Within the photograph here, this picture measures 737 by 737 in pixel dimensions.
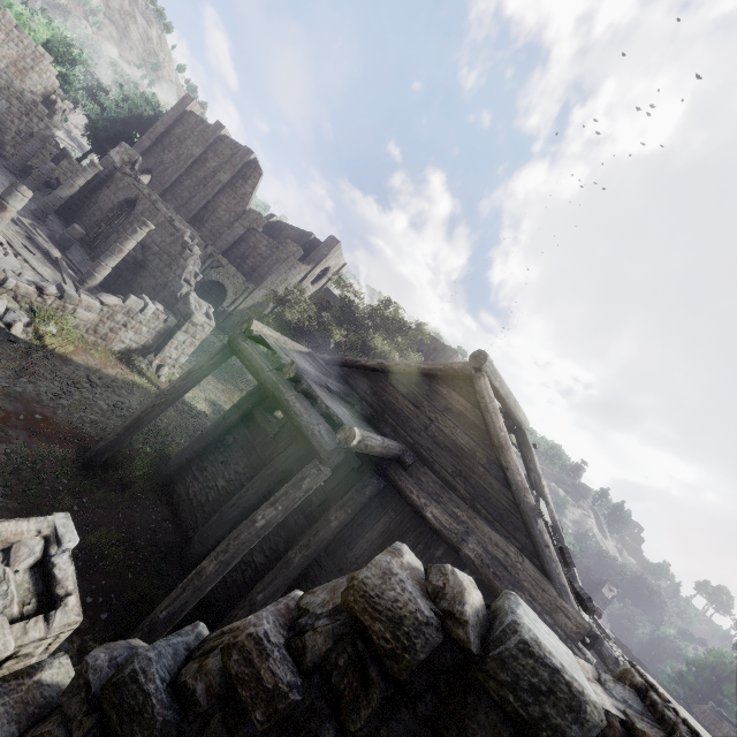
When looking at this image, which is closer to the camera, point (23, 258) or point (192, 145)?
point (23, 258)

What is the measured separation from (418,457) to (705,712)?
84.0 feet

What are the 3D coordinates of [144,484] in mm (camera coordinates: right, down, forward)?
(-6116, 3160, 10062)

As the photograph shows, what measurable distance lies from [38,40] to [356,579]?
150ft

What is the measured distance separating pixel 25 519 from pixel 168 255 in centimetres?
1671

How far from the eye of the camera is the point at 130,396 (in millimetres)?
13031

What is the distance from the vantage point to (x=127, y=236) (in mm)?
15281

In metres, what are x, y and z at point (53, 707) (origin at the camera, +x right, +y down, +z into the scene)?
(-2.94, 3.16, 3.44)

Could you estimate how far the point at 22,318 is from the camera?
1119cm

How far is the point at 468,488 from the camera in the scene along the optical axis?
7.77 metres

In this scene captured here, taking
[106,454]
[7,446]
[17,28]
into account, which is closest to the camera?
[7,446]

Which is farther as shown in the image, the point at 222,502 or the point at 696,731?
the point at 222,502

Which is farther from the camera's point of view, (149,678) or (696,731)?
(149,678)

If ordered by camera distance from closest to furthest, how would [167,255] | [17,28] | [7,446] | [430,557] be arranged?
[430,557] < [7,446] < [167,255] < [17,28]

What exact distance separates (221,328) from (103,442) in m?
24.7

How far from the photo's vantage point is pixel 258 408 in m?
10.7

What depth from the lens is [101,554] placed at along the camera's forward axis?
7488 mm

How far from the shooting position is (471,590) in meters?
2.65

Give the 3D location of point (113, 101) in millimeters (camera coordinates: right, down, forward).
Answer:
(-28985, -30294, 41875)

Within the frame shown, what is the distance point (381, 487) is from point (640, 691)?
233 inches

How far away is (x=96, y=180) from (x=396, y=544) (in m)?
28.5

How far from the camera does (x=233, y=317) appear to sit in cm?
3266

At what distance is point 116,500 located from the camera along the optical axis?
864 cm
